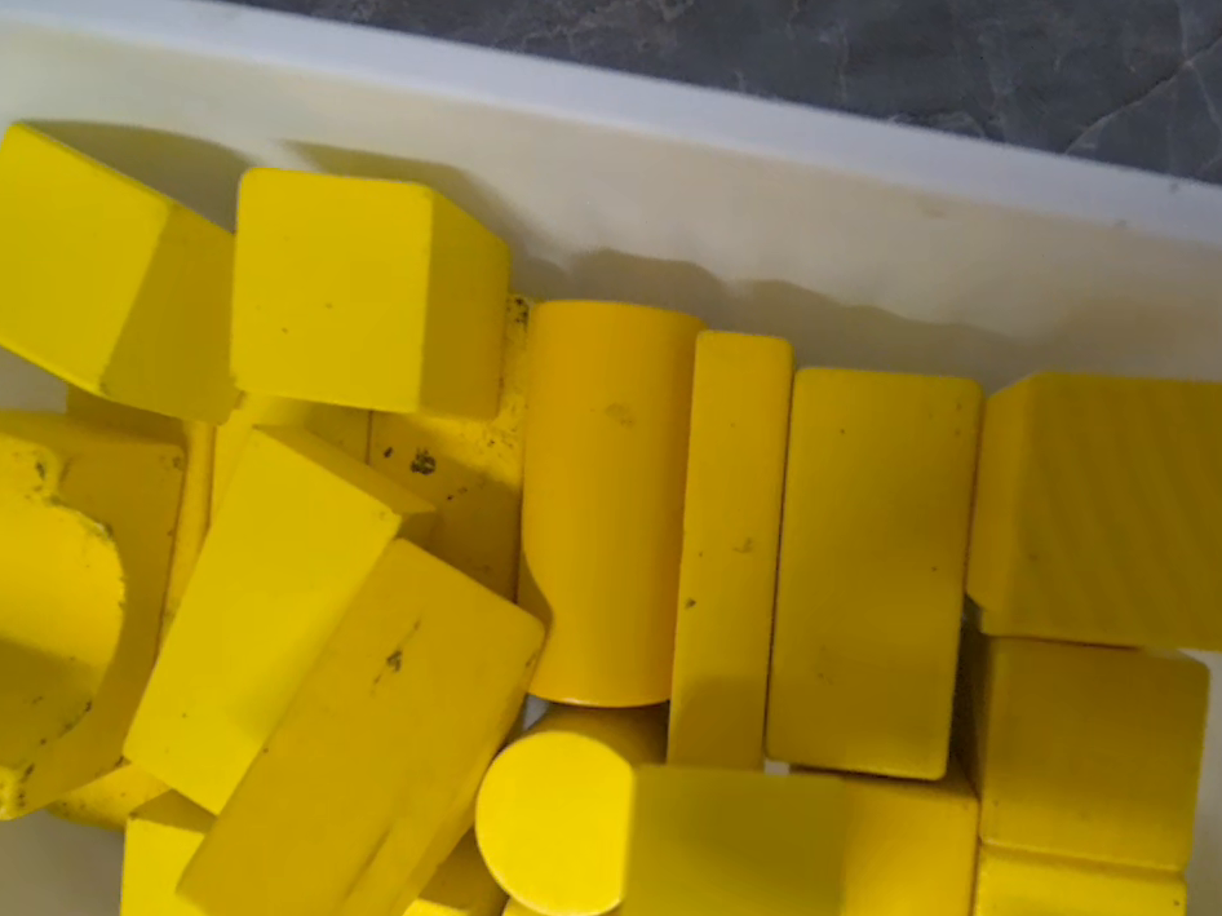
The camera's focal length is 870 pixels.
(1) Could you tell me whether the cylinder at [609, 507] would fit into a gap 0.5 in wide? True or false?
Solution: False.
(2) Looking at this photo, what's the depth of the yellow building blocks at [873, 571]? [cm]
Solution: 14 cm.
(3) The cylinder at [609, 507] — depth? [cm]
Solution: 14 cm.
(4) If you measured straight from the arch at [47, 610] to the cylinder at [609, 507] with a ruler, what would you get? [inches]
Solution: 4 in.
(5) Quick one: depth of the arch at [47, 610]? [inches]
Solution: 6 in.
